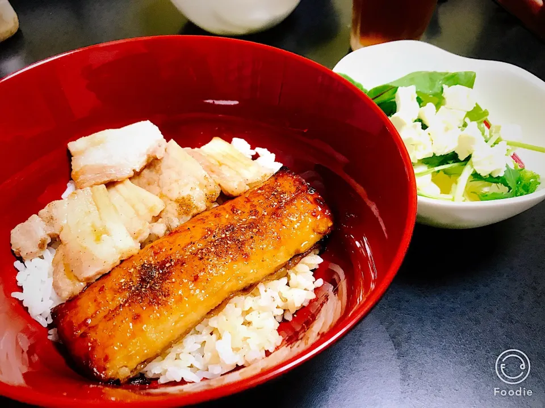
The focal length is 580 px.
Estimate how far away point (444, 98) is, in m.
0.298
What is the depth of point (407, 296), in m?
0.260
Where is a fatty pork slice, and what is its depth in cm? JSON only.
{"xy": [93, 234], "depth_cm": 23.8}
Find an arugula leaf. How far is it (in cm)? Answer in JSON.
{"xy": [422, 88], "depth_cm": 30.5}
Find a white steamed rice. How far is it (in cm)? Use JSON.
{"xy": [213, 332], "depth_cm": 23.1}
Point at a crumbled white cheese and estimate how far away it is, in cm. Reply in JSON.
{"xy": [416, 141], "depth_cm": 27.4}
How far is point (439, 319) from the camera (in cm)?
25.4
